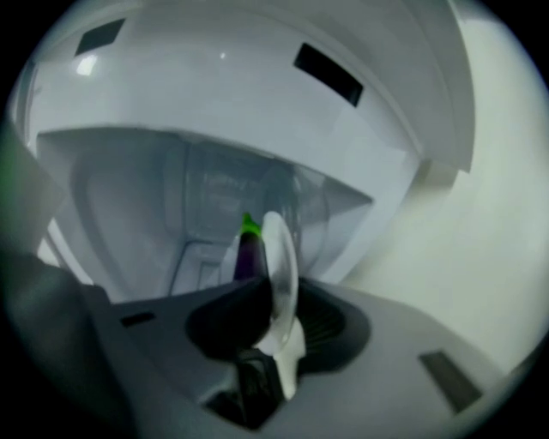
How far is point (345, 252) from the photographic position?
72 millimetres

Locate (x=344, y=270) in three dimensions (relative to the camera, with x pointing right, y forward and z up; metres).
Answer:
(0.049, 0.083, -0.039)

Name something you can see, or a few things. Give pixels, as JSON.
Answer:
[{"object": "microwave", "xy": [153, 198]}, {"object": "white plate", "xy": [282, 256]}, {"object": "eggplant", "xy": [249, 255]}]

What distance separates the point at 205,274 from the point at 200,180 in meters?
0.212

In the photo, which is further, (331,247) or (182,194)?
(182,194)

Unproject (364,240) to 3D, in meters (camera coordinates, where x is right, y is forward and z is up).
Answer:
(0.052, 0.067, -0.014)

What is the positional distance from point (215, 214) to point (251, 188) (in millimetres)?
112

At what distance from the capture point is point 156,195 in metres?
0.169

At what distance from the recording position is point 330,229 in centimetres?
8.1

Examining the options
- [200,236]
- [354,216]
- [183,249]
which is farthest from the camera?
[200,236]

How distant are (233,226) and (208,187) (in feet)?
0.392

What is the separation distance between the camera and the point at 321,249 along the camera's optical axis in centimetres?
8.8

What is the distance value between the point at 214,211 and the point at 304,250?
0.843 feet

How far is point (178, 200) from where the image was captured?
230 mm

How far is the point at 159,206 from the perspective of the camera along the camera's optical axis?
18.3 centimetres

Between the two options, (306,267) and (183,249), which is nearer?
(306,267)

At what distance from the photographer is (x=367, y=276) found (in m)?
0.083

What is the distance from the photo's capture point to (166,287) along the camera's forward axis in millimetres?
179
